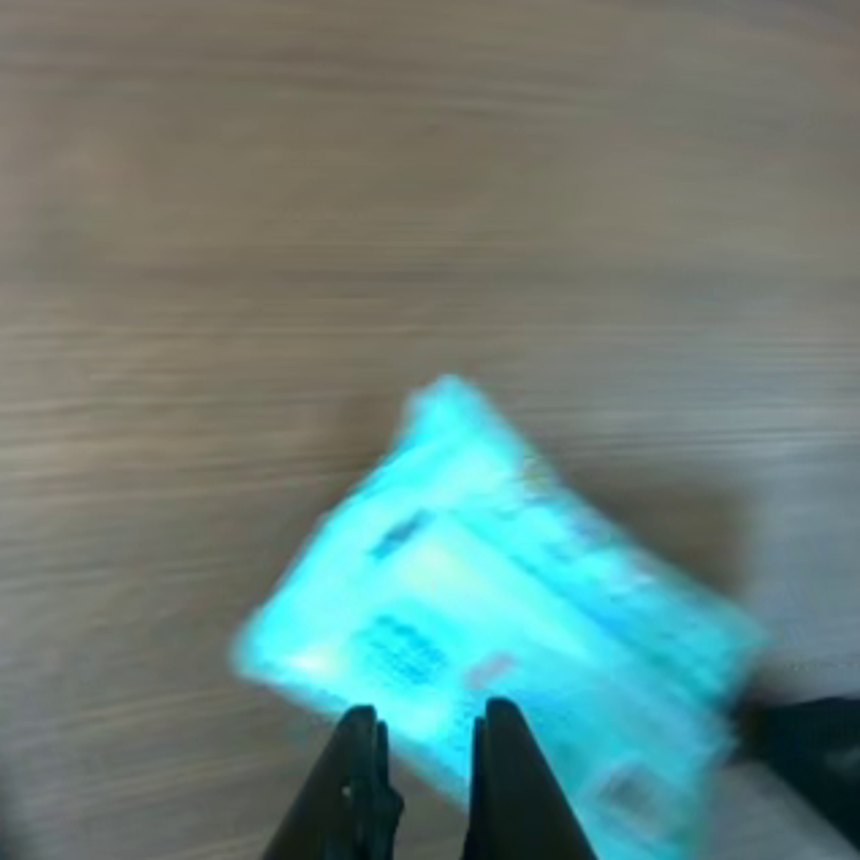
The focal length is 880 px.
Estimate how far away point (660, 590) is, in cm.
23.0
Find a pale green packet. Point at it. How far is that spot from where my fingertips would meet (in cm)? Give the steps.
Where the fingertips would meet: at (429, 753), depth ≈ 9.5 cm
Pale green packet: at (470, 592), depth ≈ 21.4 cm
Ahead = object depth − fingertip depth = 21.4 − 9.5 = 11.9 cm
Right of the fingertips ≈ 0.9 cm
Down from the fingertips ≈ 0.3 cm
Total distance = √(ahead² + right² + down²) = √(11.9² + 0.9² + 0.3²) = 11.9 cm
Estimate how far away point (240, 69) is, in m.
0.229
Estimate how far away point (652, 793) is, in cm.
22.3
